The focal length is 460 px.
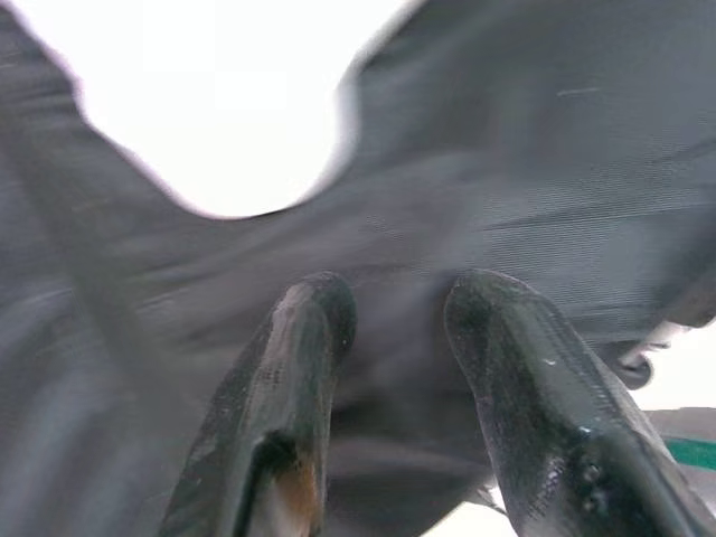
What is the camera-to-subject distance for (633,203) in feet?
0.35

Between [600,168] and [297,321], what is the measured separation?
81 millimetres

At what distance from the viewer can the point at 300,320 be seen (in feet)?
0.25

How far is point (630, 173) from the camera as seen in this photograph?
10.7 centimetres

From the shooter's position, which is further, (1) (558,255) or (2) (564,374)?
(1) (558,255)

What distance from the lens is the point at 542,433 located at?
6.0 cm

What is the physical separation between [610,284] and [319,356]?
0.255ft

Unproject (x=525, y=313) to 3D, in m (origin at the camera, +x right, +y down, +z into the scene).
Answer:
(0.026, 0.007, 0.072)

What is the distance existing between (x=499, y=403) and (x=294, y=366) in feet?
0.11

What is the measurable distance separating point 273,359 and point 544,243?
0.07 meters

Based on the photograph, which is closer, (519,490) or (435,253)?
(519,490)

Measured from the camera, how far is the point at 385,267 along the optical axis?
0.12 metres

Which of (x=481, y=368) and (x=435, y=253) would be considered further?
(x=435, y=253)

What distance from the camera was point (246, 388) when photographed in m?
0.06

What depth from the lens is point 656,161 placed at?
0.347 ft

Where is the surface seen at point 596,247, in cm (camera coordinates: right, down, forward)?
(5.7, -0.5, 11.1)

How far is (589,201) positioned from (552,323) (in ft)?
0.18

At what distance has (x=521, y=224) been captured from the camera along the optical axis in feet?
0.37

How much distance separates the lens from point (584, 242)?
0.11m

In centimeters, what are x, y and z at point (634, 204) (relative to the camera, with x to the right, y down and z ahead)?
(6.5, -1.5, 10.8)
